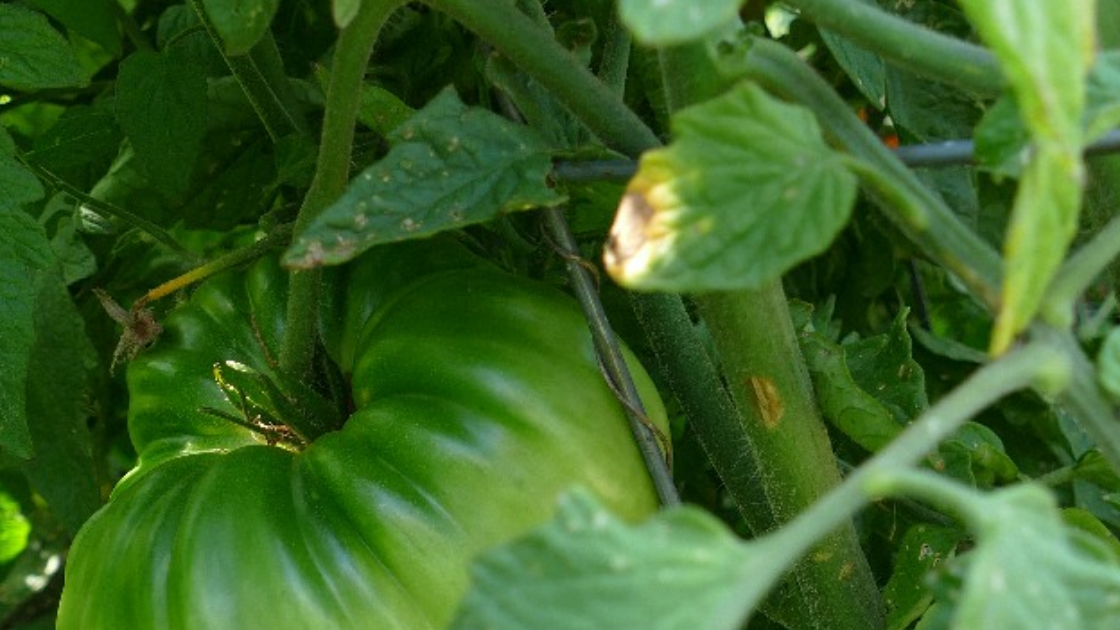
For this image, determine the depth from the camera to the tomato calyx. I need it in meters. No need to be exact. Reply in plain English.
Depth: 0.49 metres.
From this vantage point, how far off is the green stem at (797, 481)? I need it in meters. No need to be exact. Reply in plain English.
Close to 0.46 metres.
